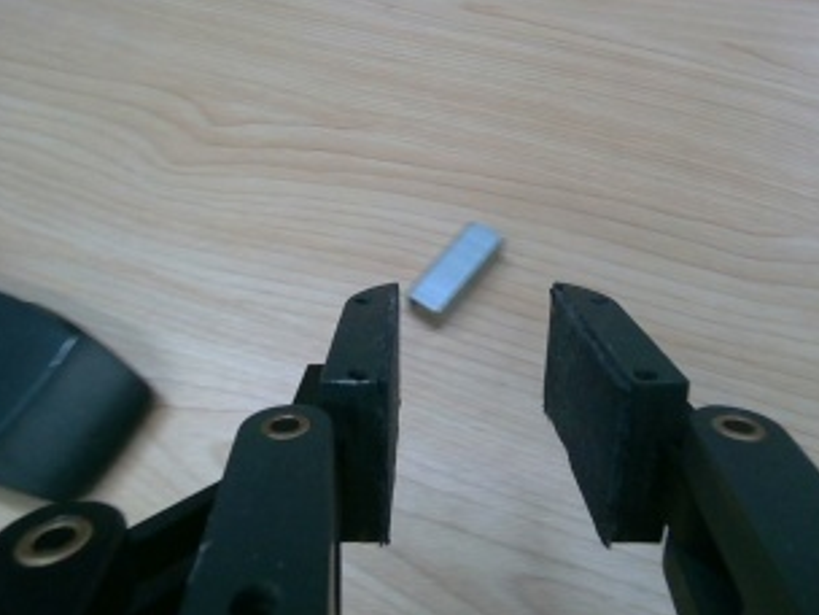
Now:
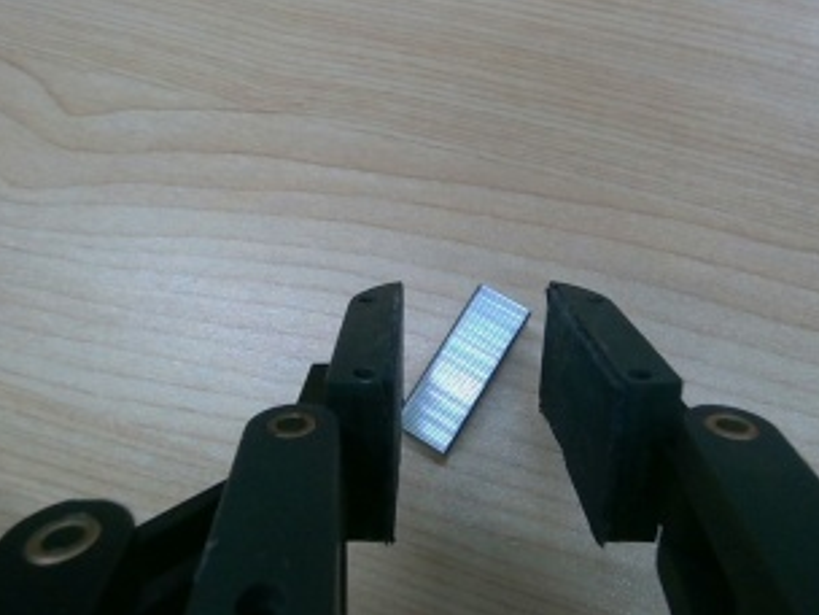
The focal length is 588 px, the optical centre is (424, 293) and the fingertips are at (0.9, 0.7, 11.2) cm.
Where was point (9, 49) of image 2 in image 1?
[180, 88]
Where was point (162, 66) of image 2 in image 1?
[278, 100]
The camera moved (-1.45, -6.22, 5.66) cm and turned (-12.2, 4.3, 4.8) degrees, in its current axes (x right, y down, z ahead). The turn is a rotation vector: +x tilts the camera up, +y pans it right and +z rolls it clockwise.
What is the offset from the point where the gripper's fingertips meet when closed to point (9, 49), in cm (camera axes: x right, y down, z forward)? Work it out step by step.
Match in image 1: (180, 88)
Lens distortion: small
Without the rotation = (180, 88) rotated by (12.2, -4.3, -4.8) degrees = (73, -50)
Shift in y = -50 - 49 = -99 px
Pixels from centre = -50 - 293 = -343 px
Depth = (focal length · move down - pixels from centre · move ahead) / shift = (588 · (-6.22) - (-343) · 5.66) / (-99) = (-3657.36 - (-1941.38)) / (-99) = -1715.98 / (-99) = 17.3 cm
Right of the camera = (x - centre x) · depth / focal length = (9 - 424) · 17.3 / 588 = -12.2 cm
Down from the camera = (y - centre y) · depth / focal length = (49 - 293) · 17.3 / 588 = -7.2 cm
Offset = (right, down, depth) - fingertips = (-12.2, -7.2, 17.3) - (0.9, 0.7, 11.2) = (-13.1, -7.9, 6.1) cm
Is that point where the fingertips would close? no
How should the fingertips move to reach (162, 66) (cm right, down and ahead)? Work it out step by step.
Match in image 1: (278, 100)
Lens distortion: small
Without the rotation = (278, 100) rotated by (12.2, -4.3, -4.8) degrees = (189, -41)
Shift in y = -41 - 66 = -107 px
Pixels from centre = -41 - 293 = -334 px
Depth = (focal length · move down - pixels from centre · move ahead) / shift = (588 · (-6.22) - (-334) · 5.66) / (-107) = (-3657.36 - (-1890.44)) / (-107) = -1766.92 / (-107) = 16.5 cm
Right of the camera = (x - centre x) · depth / focal length = (162 - 424) · 16.5 / 588 = -7.4 cm
Down from the camera = (y - centre y) · depth / focal length = (66 - 293) · 16.5 / 588 = -6.4 cm
Offset = (right, down, depth) - fingertips = (-7.4, -6.4, 16.5) - (0.9, 0.7, 11.2) = (-8.3, -7.1, 5.3) cm
Is that point where the fingertips would close? no
